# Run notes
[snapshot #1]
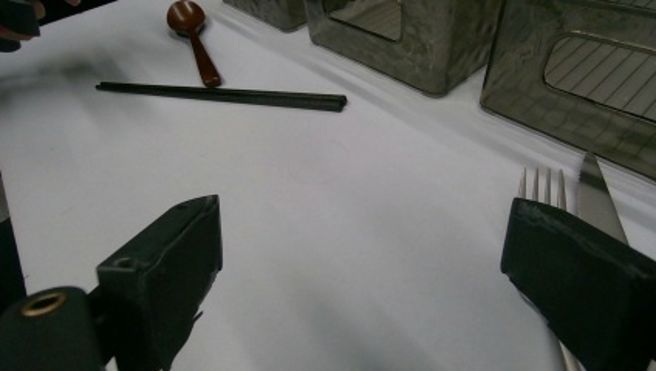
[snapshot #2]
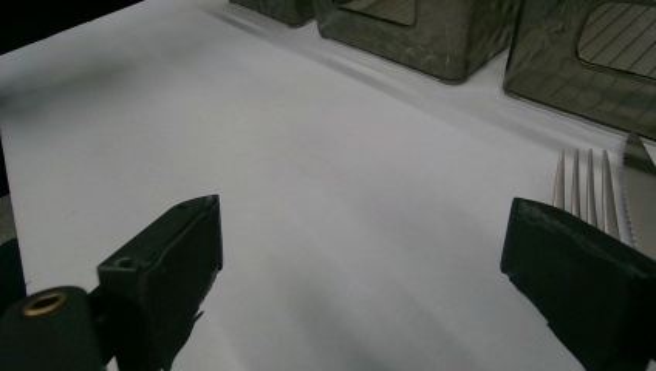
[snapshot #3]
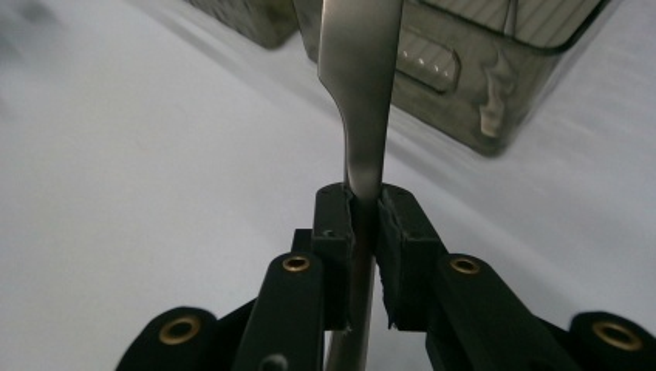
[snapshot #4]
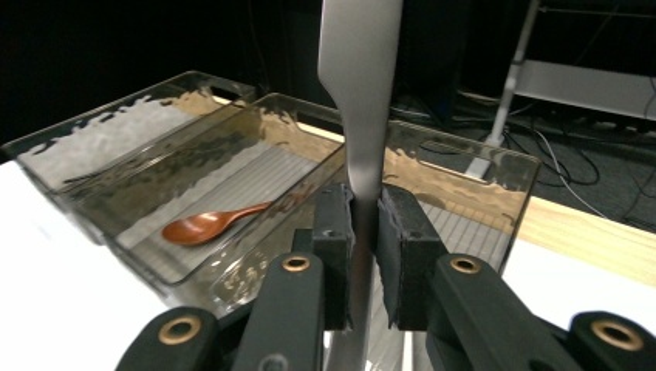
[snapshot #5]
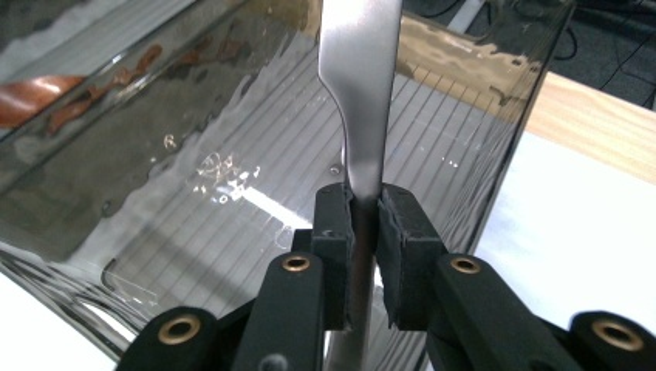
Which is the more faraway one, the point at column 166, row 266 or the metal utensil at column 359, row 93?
point at column 166, row 266
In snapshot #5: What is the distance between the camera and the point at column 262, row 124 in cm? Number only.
22.8
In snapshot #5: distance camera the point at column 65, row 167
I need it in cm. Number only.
14.3
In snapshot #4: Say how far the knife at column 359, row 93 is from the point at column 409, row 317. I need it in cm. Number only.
5.2
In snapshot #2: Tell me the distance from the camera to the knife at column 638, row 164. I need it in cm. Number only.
15.2
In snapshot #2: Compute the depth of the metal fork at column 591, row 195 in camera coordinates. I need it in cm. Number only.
14.5
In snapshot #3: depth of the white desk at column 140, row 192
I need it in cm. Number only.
21.5
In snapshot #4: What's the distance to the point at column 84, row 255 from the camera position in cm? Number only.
34.9
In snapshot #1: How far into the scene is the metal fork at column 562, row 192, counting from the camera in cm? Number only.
17.0
